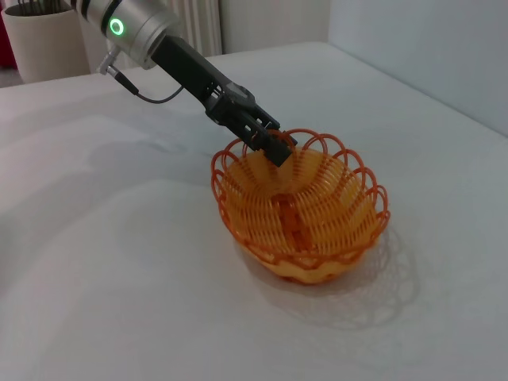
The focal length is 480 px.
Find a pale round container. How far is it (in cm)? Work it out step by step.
Location: (44, 40)
Edges: (11, 46), (80, 31)
Span in pixels = sqrt((80 - 11)^2 + (46 - 31)^2) = 71 px
Actual span: about 27.5 cm
Depth = focal length * actual span / span in pixels = 480 * 27.5 / 71 = 185.9 cm
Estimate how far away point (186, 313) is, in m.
0.325
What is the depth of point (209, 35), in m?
2.009
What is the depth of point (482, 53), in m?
0.530
